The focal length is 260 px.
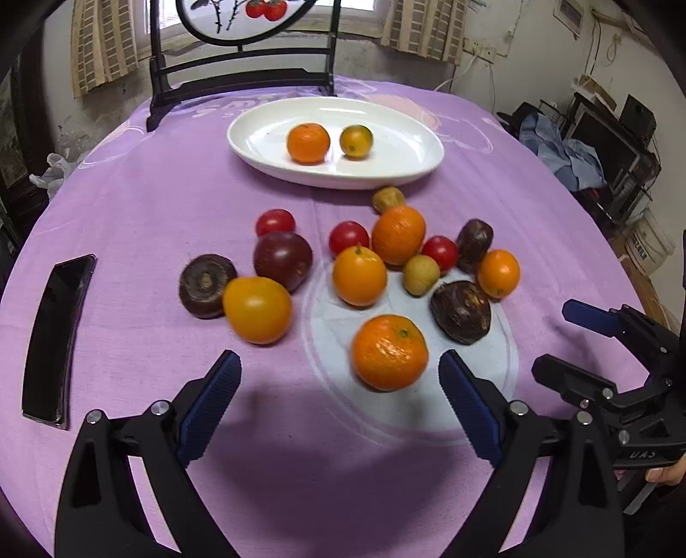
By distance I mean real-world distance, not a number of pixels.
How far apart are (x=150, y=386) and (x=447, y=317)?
0.639ft

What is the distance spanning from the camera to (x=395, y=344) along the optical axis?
0.130 m

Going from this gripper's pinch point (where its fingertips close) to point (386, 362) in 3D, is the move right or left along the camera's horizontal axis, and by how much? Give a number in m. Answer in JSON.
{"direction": "right", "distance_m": 0.024}

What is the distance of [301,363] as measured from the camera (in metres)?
0.149

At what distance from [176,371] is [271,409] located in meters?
0.065

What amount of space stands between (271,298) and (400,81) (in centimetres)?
122.5

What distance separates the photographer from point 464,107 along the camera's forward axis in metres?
0.485

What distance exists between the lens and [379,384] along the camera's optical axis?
0.131 metres

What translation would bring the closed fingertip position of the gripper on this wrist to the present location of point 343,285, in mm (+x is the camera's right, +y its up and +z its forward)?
(3, 33, 28)

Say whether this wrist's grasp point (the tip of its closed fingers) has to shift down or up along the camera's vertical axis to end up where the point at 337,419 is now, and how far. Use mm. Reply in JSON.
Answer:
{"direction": "down", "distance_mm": 40}

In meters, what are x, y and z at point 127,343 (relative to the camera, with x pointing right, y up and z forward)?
(-0.147, -0.042, 0.136)

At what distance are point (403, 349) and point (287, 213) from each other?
0.412 ft

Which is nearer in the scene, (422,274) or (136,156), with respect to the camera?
(422,274)

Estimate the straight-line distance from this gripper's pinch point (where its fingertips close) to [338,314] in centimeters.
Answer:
4.2

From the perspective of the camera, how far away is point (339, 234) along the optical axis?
0.588 feet

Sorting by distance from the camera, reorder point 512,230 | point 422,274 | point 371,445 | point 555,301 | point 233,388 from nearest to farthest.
point 233,388 → point 371,445 → point 422,274 → point 555,301 → point 512,230

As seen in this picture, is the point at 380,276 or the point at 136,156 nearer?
the point at 380,276

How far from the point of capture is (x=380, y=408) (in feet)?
0.449

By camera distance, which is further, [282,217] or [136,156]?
[136,156]

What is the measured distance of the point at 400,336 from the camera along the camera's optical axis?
13.2 centimetres

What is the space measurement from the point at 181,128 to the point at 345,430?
45.8cm

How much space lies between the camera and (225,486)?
10.0 centimetres

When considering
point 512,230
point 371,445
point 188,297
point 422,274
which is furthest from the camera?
point 512,230

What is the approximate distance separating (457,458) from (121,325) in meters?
0.241

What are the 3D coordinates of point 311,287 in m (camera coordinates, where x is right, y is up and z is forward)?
(-0.018, -0.003, 0.180)

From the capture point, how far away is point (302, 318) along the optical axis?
0.546 feet

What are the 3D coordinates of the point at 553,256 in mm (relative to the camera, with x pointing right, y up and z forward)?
(253, 31, 234)
